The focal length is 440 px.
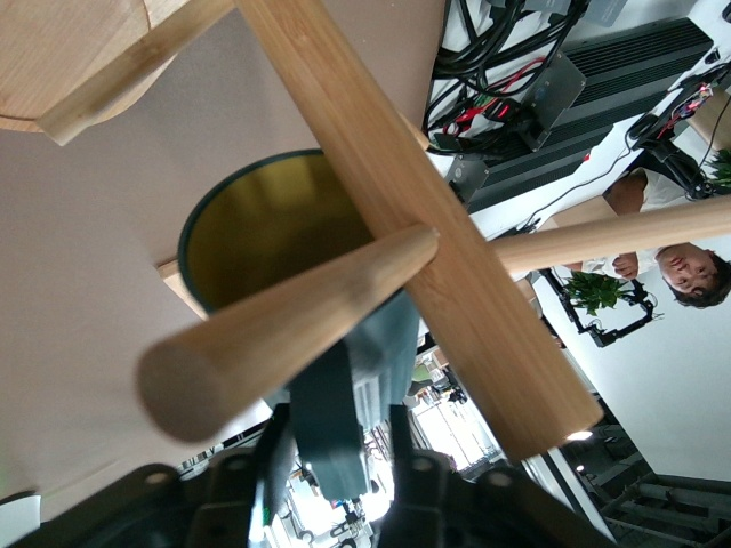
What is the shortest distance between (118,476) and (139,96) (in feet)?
4.610

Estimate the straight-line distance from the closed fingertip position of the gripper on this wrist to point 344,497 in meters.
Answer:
0.023

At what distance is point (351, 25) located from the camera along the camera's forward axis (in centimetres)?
34.0

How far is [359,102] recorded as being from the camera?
0.393 feet

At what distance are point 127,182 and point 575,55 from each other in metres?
0.497

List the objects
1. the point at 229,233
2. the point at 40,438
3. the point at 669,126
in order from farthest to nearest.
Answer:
1. the point at 669,126
2. the point at 40,438
3. the point at 229,233

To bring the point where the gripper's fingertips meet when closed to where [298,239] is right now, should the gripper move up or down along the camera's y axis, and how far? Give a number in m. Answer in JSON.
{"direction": "up", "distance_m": 0.078}

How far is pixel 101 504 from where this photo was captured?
0.101 meters

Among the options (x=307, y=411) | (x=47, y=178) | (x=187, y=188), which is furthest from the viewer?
(x=187, y=188)

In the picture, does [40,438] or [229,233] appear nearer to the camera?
[229,233]

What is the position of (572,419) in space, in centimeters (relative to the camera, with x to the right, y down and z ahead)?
(4.2, 2.9, 9.1)

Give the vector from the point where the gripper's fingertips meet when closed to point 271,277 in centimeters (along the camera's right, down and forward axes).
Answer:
(-2.7, -6.3, 0.4)

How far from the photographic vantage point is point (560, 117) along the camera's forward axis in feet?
1.799

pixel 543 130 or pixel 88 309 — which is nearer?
pixel 88 309

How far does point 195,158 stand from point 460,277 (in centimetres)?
33.9

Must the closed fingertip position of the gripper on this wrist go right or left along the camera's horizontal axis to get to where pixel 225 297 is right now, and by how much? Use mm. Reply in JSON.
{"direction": "left", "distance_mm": 41}

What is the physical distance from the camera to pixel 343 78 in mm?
123

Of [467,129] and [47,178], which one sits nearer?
[47,178]

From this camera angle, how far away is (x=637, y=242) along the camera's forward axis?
0.364ft

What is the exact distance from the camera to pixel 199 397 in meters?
0.064

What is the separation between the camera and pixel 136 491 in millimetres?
105

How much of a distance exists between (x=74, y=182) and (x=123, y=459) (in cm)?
109.8

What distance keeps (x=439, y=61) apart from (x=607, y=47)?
10.01 inches

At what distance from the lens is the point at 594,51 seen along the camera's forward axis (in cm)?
52.0

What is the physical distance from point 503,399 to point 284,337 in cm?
5.2

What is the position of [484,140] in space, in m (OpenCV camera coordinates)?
(0.150, -0.178, 0.571)

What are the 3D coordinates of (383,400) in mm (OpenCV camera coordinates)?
(5, 43, 158)
